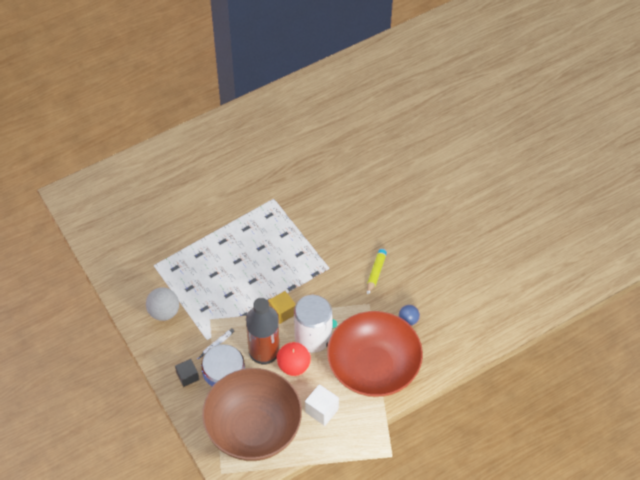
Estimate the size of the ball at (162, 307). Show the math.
Actual size ≈ 6.6 cm
Edges: (162, 287), (162, 320)
Size in the image = 320 - 287 = 33 px
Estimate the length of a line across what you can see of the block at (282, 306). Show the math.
Actual size ≈ 5.5 cm
Edges: (276, 295), (289, 318)
Size in the image = √((289 - 276)² + (318 - 295)²) = 26 px
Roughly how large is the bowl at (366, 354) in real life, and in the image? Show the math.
Actual size ≈ 18.6 cm
Edges: (327, 354), (422, 354)
Size in the image = 422 - 327 = 95 px
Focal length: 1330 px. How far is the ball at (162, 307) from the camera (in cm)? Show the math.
Depth = focal length × actual size / size in the image = 1330 × 6.6 / 33 = 266.0 cm
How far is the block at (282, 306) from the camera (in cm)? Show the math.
Depth = focal length × actual size / size in the image = 1330 × 5.5 / 26 = 281.3 cm
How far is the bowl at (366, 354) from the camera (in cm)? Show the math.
Depth = focal length × actual size / size in the image = 1330 × 18.6 / 95 = 260.4 cm
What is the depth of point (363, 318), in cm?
264.2
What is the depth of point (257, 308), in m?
2.481
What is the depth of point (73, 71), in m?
4.228
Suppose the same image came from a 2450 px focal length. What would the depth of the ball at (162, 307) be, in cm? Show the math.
Depth = focal length × actual size / size in the image = 2450 × 6.6 / 33 = 490.0 cm
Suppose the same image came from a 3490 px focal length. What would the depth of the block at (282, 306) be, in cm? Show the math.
Depth = focal length × actual size / size in the image = 3490 × 5.5 / 26 = 738.3 cm
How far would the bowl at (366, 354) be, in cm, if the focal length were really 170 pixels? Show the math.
Depth = focal length × actual size / size in the image = 170 × 18.6 / 95 = 33.3 cm
